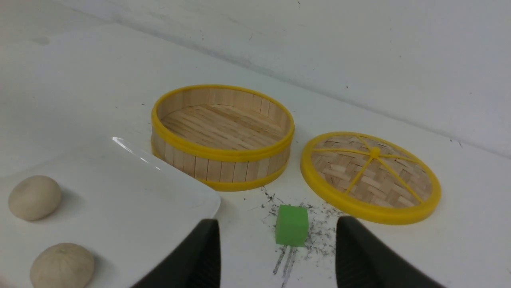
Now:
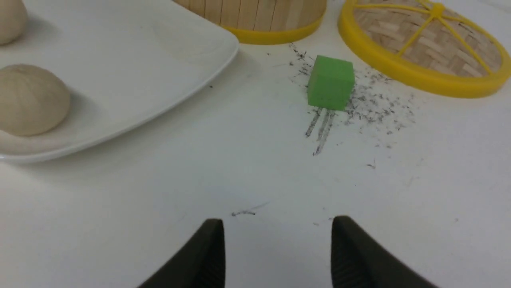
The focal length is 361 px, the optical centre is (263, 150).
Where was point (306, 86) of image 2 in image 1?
[274, 226]
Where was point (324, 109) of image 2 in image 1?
[288, 247]
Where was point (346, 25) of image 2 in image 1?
[305, 168]
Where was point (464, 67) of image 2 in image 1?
[399, 199]
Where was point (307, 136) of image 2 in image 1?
[274, 273]
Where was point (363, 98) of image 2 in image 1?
[320, 233]
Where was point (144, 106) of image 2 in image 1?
[148, 261]
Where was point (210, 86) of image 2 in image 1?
hidden
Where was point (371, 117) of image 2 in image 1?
[325, 251]
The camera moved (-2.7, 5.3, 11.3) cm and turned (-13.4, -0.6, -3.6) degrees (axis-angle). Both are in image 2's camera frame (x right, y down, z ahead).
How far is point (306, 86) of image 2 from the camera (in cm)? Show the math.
Match in image 1: (274, 226)
Lens distortion: small
Corrected for the turn = (274, 226) rotated by (13.4, 0.6, 3.6) degrees = (275, 141)
Shift in y = 141 - 86 = 55 px
Pixels from centre = 141 - 150 = -9 px
Depth = (focal length * move down - pixels from centre * move ahead) / shift = (361 * 5.3 - (-9) * 11.3) / 55 = (1913.3 - (-101.7)) / 55 = 2015 / 55 = 36.6 cm
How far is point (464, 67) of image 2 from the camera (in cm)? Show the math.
Match in image 1: (399, 199)
Lens distortion: small
Corrected for the turn = (399, 199) rotated by (13.4, 0.6, 3.6) degrees = (402, 123)
Shift in x = 402 - 464 = -62 px
Pixels from centre = 402 - 263 = 139 px
Depth = (focal length * move right - pixels from centre * move ahead) / shift = (361 * (-2.7) - 139 * 11.3) / (-62) = (-974.7 - 1570.7) / (-62) = -2545.4 / (-62) = 41.1 cm
